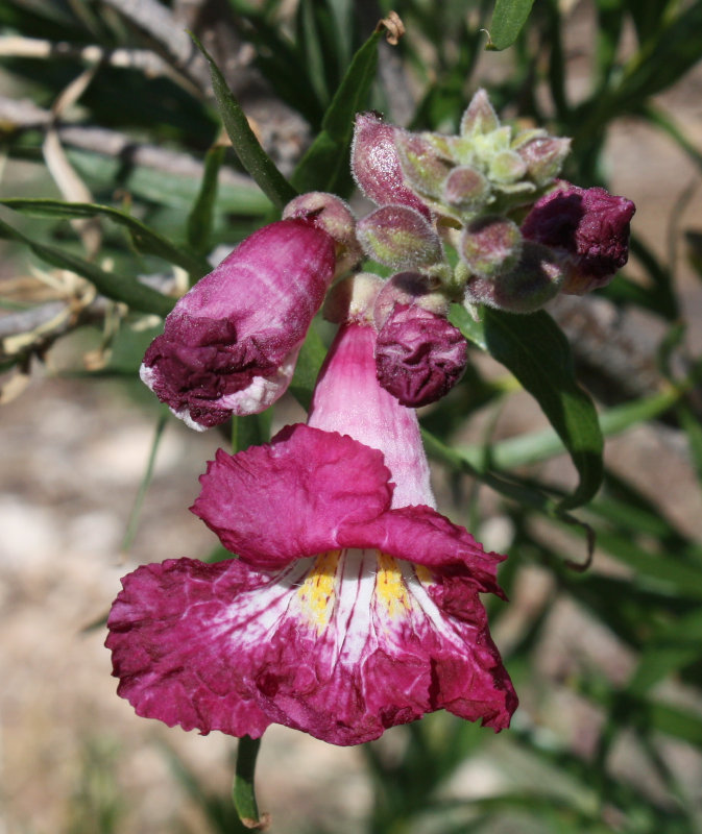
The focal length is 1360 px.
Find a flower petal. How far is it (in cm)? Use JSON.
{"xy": [291, 494], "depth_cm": 10.5}
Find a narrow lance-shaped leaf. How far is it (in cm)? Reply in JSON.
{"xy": [547, 385], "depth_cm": 11.3}
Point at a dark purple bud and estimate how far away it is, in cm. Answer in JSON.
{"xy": [242, 326], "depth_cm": 10.4}
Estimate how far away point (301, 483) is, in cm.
10.4
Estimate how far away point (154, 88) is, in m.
0.17
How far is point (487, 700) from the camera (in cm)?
10.7
